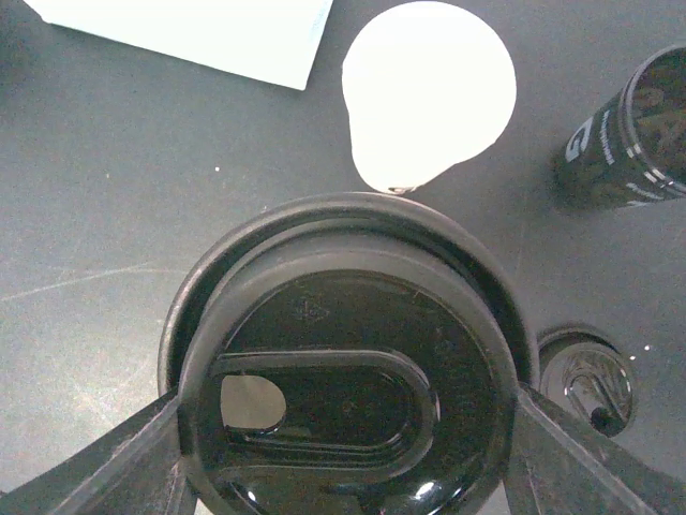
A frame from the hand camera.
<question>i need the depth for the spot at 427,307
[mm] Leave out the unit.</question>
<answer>87</answer>
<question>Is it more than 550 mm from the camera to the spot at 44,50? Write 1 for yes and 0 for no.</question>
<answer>0</answer>
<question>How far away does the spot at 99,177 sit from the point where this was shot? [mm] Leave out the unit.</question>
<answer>311</answer>
